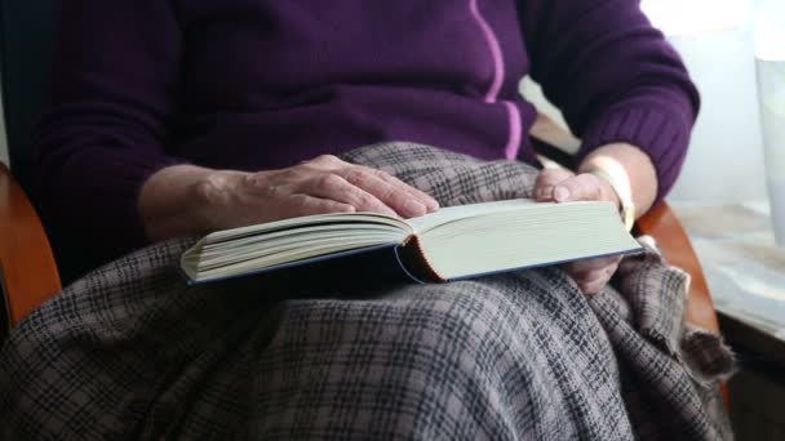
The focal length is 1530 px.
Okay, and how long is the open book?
Roughly 11.4 inches.
